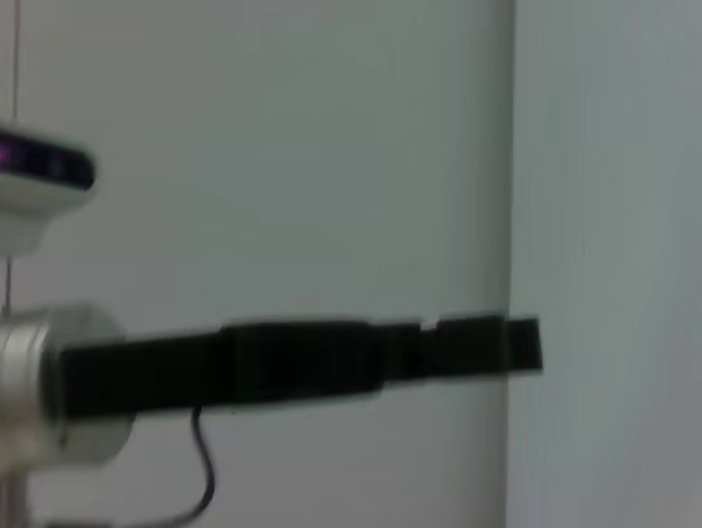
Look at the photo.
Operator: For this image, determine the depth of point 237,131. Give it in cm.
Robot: 70.5 cm
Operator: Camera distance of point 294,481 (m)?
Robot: 0.737 m
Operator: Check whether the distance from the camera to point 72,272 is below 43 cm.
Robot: no
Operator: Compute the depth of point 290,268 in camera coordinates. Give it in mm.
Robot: 727 mm
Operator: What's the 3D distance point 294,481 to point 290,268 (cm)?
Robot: 14.0 cm
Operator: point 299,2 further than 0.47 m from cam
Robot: yes
